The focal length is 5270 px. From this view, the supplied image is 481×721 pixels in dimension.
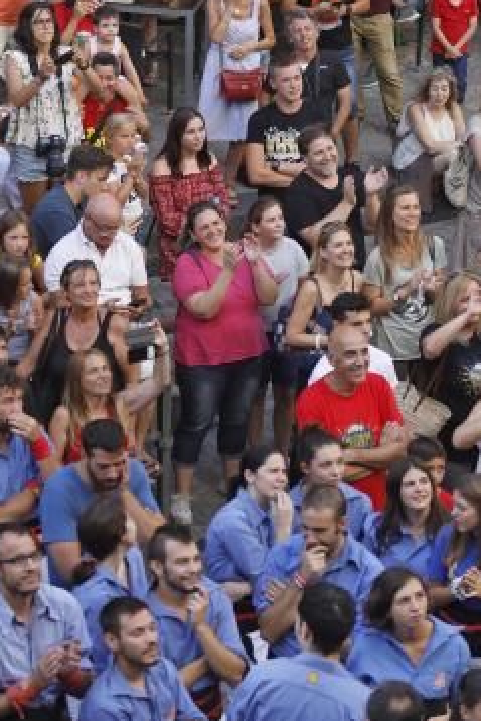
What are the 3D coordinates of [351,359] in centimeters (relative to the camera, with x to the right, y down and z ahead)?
(45, 0, 2147)

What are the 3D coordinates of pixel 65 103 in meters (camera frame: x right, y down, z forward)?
(-0.89, -1.31, 26.86)

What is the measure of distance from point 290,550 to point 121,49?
9.12 metres

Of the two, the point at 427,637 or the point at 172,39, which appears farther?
the point at 172,39

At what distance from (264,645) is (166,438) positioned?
461 centimetres

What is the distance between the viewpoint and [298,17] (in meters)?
28.3

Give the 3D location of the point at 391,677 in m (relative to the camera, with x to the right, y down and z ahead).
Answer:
(0.51, 1.07, 17.81)

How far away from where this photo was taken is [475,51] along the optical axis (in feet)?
120

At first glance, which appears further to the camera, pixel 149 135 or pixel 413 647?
pixel 149 135

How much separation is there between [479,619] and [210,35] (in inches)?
412

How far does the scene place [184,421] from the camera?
23853 mm

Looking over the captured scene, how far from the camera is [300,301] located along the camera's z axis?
23169mm

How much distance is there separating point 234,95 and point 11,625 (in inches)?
462

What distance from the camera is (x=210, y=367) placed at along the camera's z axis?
2361 cm

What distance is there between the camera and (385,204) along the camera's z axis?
78.1ft

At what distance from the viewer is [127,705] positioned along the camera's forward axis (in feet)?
56.6

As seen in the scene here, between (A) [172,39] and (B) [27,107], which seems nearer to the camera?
(B) [27,107]

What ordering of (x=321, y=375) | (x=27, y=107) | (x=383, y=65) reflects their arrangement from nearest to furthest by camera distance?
1. (x=321, y=375)
2. (x=27, y=107)
3. (x=383, y=65)

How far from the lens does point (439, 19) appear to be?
31576 millimetres

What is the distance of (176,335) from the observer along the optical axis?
23.7 meters

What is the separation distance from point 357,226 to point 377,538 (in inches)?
227

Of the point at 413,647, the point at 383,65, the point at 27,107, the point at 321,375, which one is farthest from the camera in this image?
the point at 383,65

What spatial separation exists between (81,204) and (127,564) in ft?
19.7
